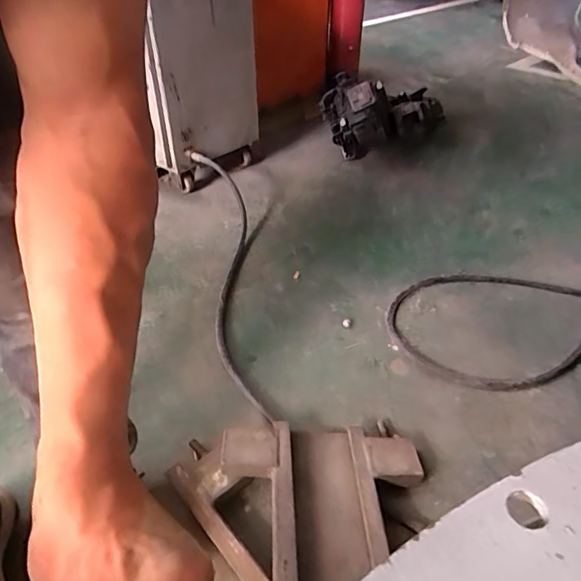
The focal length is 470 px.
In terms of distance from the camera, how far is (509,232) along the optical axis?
144.7 centimetres

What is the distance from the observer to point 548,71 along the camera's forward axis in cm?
230.0

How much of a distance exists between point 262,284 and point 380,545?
719 mm

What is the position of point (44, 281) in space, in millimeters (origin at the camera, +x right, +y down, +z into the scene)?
(-144, -5, 279)

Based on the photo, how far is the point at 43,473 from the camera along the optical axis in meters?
0.238

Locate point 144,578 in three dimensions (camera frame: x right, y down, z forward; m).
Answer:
(-0.065, 0.128, 0.210)

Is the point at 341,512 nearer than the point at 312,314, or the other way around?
the point at 341,512

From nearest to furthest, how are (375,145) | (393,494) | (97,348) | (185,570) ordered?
(185,570), (97,348), (393,494), (375,145)

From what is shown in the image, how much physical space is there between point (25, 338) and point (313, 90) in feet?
6.686

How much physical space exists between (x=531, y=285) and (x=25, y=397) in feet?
3.858

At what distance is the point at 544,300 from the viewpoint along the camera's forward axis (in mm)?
1196

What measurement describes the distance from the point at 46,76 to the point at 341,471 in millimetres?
733

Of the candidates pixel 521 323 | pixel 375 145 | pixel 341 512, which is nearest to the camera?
pixel 341 512

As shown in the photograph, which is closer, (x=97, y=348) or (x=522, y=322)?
(x=97, y=348)

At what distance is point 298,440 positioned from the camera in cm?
88.7

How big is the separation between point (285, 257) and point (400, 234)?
0.369m

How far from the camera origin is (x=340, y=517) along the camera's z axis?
74.6cm

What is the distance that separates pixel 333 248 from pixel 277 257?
0.552 ft

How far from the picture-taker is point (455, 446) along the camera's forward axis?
35.44 inches

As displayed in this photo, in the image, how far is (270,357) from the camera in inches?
41.51

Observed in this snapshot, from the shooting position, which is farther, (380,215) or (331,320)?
(380,215)

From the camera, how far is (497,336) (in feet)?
3.555

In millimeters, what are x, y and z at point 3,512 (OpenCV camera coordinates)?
(-465, 360, 769)
